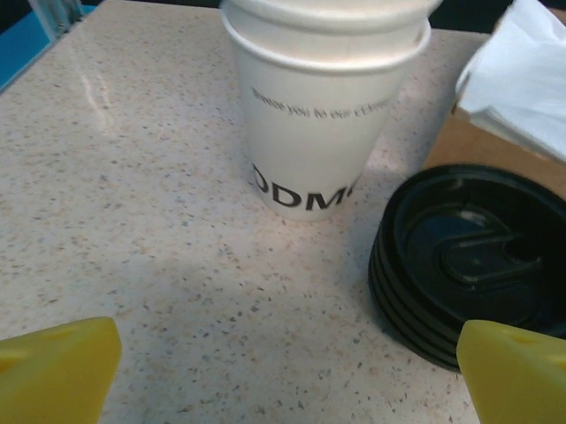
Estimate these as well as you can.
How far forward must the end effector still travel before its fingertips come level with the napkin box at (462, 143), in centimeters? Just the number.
12.3
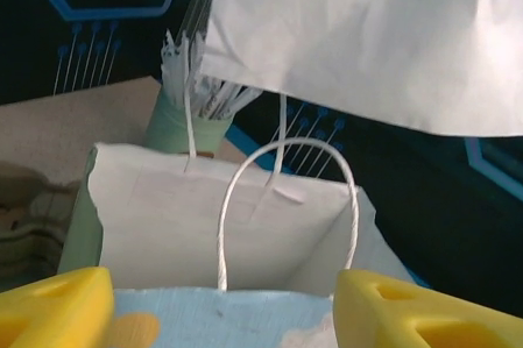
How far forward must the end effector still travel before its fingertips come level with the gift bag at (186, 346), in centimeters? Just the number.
9.3
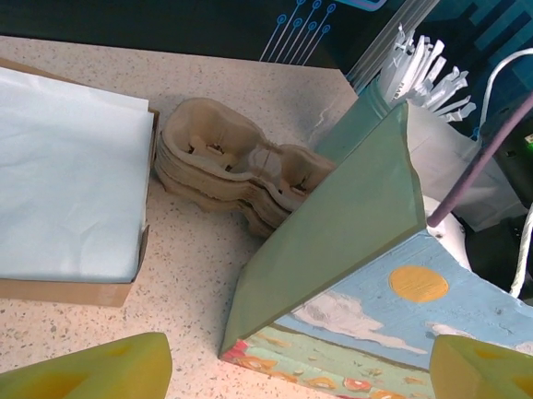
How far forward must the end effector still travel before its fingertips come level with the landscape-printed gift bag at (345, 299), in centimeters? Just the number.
9.6
